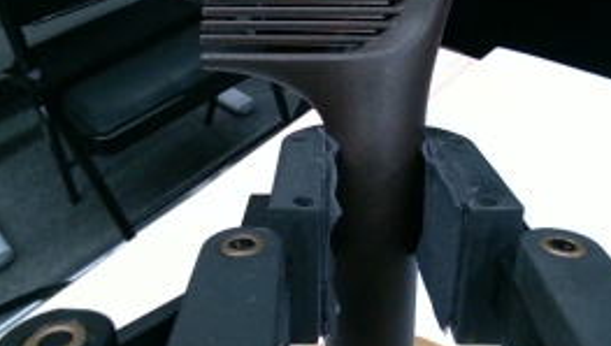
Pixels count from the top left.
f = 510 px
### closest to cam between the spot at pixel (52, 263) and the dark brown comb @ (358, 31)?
dark brown comb @ (358, 31)

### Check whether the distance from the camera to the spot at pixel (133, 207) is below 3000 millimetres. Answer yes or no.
yes

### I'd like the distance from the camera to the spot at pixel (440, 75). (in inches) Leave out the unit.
18.9

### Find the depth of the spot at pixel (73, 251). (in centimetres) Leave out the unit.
123.6

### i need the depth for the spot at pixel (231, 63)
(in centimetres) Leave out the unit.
10.0

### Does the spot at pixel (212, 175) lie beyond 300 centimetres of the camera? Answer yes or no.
no

